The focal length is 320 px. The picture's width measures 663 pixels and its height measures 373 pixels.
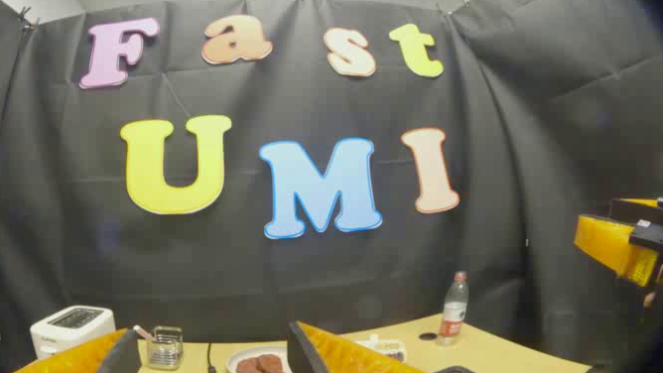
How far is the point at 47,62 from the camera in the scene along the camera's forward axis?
0.765 metres

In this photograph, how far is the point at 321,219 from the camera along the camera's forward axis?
0.981 metres

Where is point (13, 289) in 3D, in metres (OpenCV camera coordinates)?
(-0.975, 0.424, 0.584)

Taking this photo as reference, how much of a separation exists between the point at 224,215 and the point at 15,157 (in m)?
0.783

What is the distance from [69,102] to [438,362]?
145.6cm

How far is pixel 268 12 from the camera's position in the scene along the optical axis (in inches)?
43.47

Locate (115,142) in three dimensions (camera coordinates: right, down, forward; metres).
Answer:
(-0.667, -0.160, 0.815)

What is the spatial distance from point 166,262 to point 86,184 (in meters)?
0.384

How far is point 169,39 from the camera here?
0.956 metres

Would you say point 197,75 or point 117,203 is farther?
point 197,75

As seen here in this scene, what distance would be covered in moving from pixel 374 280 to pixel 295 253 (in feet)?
0.939

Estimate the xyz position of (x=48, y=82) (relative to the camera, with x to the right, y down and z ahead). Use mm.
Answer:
(-1002, -451, 755)

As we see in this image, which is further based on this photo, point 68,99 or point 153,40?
point 153,40

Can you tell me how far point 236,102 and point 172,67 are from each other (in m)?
0.286

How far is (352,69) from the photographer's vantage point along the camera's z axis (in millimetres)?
1126

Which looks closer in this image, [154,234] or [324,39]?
[154,234]

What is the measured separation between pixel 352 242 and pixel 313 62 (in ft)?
2.376

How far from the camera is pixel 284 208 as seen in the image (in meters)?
0.953

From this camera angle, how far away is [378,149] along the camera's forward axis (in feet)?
3.560

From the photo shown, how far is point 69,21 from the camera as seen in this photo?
83.0 cm

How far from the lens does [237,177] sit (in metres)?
0.923
